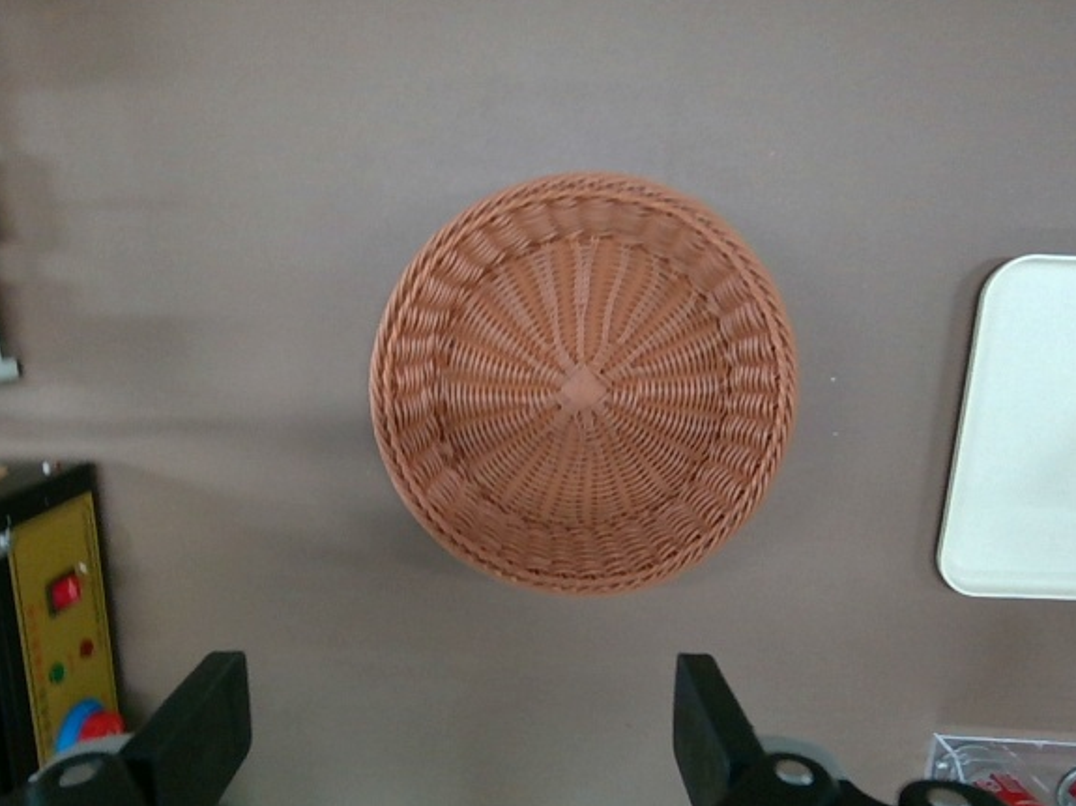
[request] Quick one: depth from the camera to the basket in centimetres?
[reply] 54.3 cm
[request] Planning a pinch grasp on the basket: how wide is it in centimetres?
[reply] 29.3 cm
